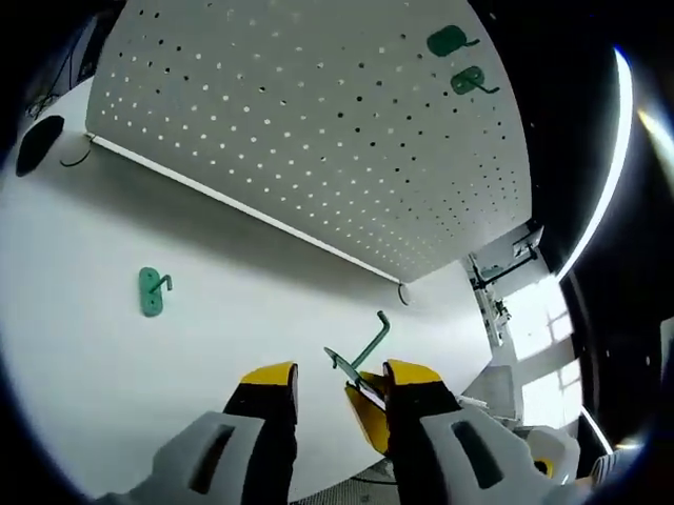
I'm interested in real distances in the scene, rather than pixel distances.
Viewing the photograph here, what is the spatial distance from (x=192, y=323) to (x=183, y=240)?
90 millimetres

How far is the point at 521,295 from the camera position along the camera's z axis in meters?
3.806

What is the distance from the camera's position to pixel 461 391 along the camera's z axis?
0.579 m

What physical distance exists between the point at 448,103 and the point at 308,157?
16.9cm

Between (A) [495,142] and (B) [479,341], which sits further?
(B) [479,341]

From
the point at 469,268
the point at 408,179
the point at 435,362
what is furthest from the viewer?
the point at 469,268

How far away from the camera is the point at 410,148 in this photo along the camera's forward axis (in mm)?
227

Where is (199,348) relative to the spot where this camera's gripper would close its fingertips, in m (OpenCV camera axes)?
(-0.128, 0.033, 0.042)

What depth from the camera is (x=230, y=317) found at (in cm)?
20.7

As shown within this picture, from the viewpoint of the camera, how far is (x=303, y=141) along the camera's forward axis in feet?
0.691

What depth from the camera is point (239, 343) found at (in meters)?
0.201

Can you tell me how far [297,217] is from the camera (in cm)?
30.8

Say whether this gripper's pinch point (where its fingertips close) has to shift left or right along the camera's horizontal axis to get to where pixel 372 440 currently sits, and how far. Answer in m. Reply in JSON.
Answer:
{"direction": "right", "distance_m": 0.021}

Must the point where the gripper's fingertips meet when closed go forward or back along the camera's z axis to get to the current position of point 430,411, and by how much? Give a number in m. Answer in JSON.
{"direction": "back", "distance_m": 0.066}

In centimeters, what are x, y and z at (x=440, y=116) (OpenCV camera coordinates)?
(11.2, -15.7, 18.9)

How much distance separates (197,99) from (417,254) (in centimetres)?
43.8

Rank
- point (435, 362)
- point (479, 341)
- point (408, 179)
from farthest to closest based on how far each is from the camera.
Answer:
point (479, 341)
point (435, 362)
point (408, 179)

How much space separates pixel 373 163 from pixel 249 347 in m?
0.248

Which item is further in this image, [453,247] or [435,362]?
[435,362]

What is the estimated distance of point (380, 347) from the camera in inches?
14.63

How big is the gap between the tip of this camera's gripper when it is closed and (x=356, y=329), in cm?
23.3

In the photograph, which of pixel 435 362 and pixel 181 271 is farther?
pixel 435 362

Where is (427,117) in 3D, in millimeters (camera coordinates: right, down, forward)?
(95, -153, 191)

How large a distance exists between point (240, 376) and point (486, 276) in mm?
2180

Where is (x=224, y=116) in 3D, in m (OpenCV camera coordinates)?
(-0.113, -0.142, 0.167)

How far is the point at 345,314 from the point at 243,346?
0.587 ft

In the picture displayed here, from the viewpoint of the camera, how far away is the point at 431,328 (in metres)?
0.581
